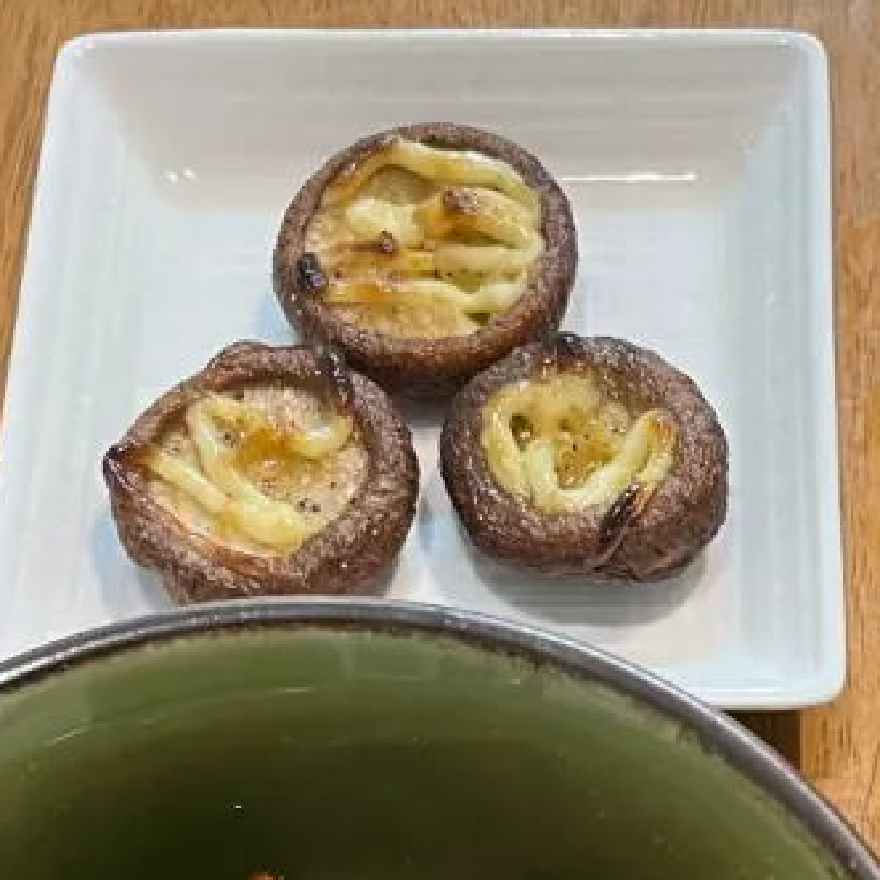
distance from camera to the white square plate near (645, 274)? 55.8cm.
